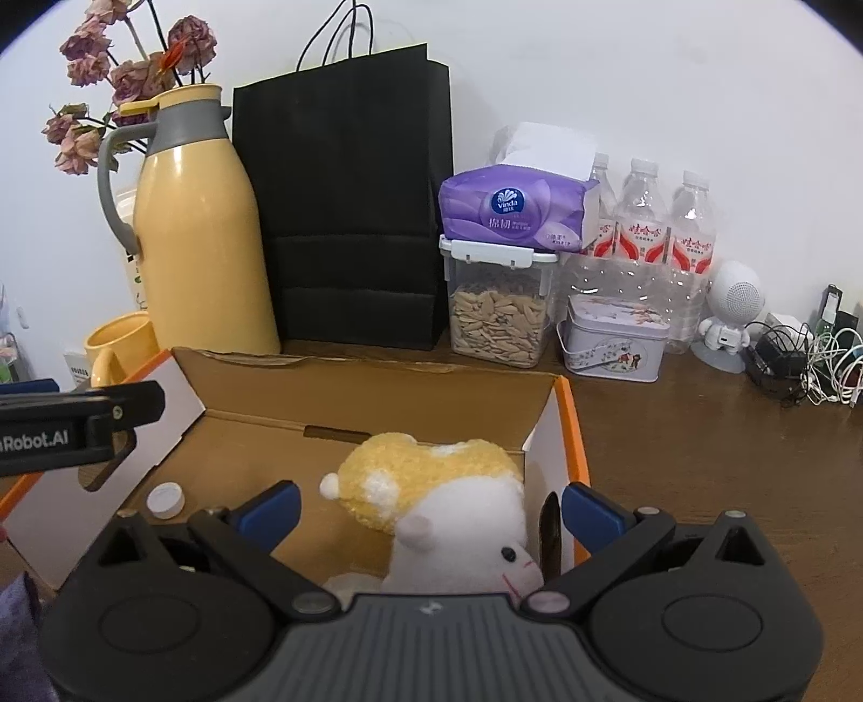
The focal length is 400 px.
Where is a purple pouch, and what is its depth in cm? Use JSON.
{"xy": [513, 206], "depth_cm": 31.7}
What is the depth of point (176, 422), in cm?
29.7
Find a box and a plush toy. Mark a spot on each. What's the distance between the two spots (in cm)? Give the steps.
Box: at (501, 288), depth ≈ 36.6 cm
Plush toy: at (388, 473), depth ≈ 20.6 cm
Gap across the image ≈ 16.5 cm
Depth gap = 36.6 − 20.6 = 16.0 cm
Distance = √(gap across the image² + depth gap²) = √(16.5² + 16.0²) = 23.0 cm
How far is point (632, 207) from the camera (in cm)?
38.5
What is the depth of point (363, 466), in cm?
21.2
